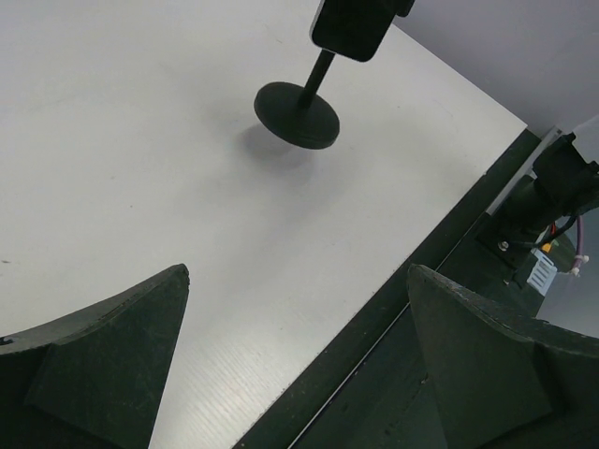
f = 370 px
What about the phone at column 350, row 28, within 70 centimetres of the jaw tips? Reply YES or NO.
YES

